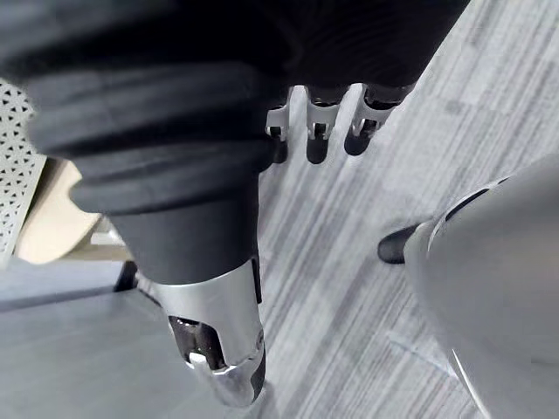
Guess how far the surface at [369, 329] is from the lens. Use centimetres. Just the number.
57.8

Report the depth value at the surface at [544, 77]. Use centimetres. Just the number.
48.9

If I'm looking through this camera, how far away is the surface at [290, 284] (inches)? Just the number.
25.7

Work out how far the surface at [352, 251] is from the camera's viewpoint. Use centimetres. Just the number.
60.2

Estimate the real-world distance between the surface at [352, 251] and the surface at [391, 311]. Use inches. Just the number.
5.8

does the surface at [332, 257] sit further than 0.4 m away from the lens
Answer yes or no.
Yes.

